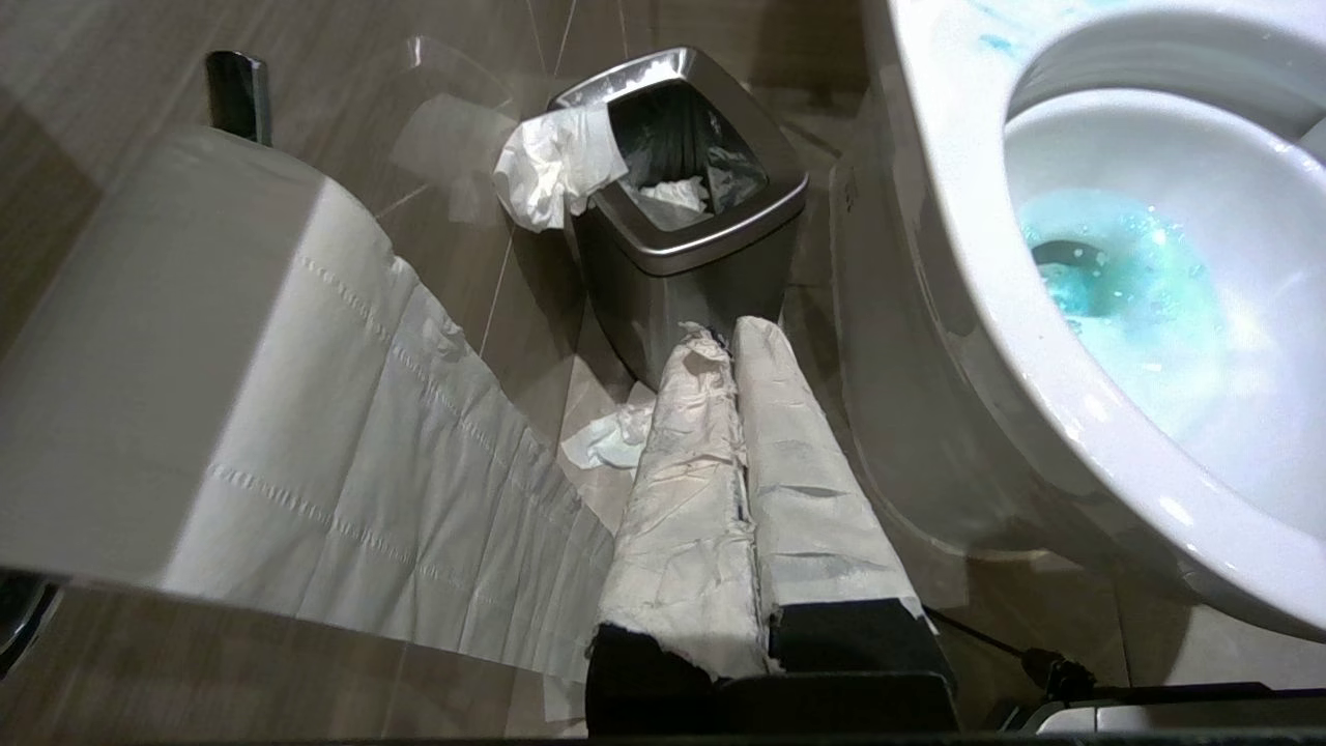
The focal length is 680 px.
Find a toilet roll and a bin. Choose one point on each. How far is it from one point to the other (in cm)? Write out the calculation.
Toilet roll: pixel (274, 457), depth ≈ 15.1 cm
Bin: pixel (679, 265), depth ≈ 55.1 cm
Offset in the image plane ≈ 14.9 cm
Depth offset = 55.1 - 15.1 = 40.0 cm
Total distance = √(offset in the image plane² + depth offset²) = √(14.9² + 40.0²) = 42.7 cm
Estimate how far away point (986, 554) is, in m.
0.725
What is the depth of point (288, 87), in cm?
28.4
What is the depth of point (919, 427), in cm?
67.0
